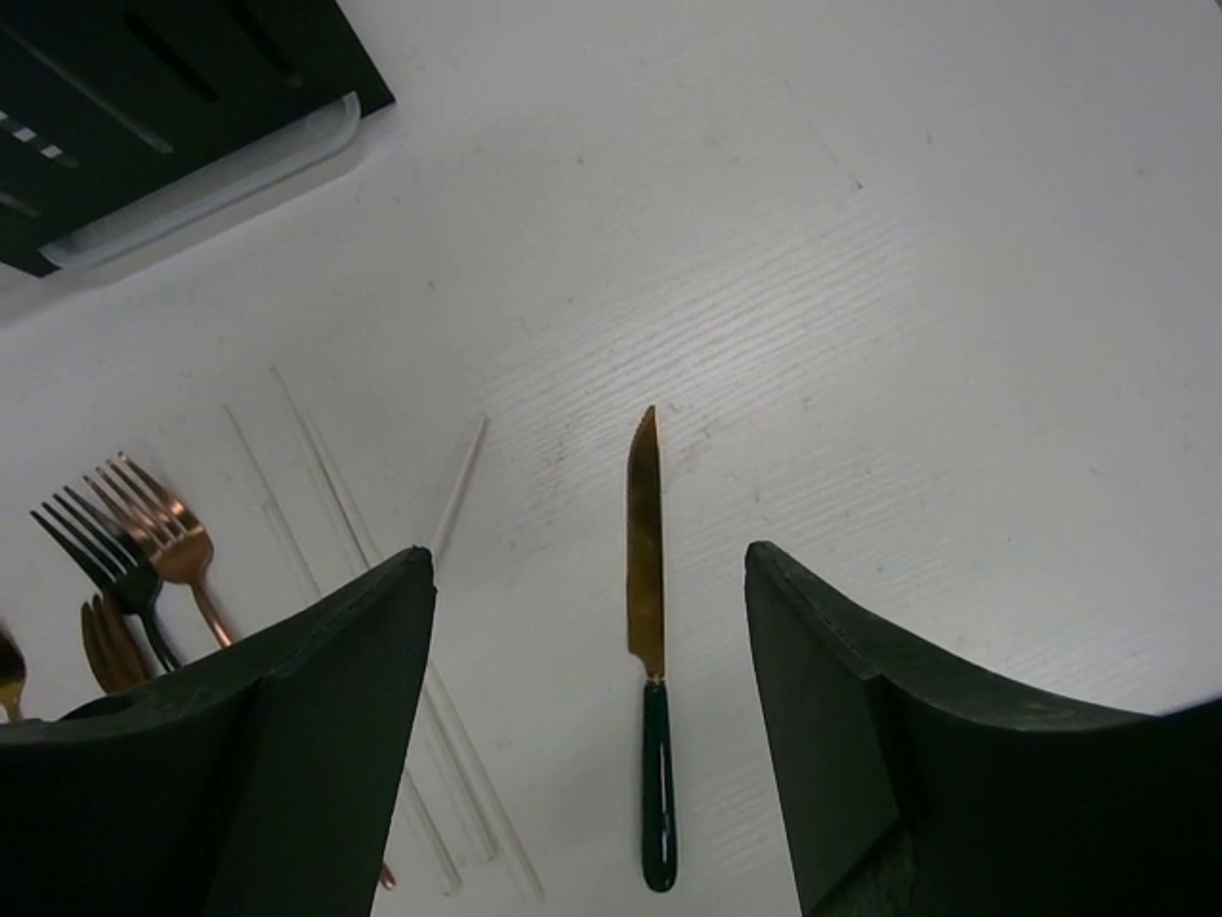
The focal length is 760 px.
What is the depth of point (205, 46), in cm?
27.4
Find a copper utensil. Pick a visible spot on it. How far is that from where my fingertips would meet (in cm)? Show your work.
Where the fingertips would meet: pixel (588, 561), depth ≈ 14.9 cm
Copper utensil: pixel (155, 514), depth ≈ 33.1 cm
Ahead = object depth - fingertip depth = 33.1 - 14.9 = 18.2 cm
Right of the fingertips ≈ -19.8 cm
Down from the fingertips ≈ 0.3 cm
Total distance = √(ahead² + right² + down²) = √(18.2² + (-19.8)² + 0.3²) = 26.9 cm
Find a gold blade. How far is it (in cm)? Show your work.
Pixel: (646, 593)
Opposite edges: (645, 413), (645, 671)
Apparent span = 671 - 413 = 258 px
Real span ≈ 10.9 cm
Distance = focal length × real span / apparent span = 760 × 10.9 / 258 = 32.1 cm
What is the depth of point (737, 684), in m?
0.313
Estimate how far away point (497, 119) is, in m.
0.345
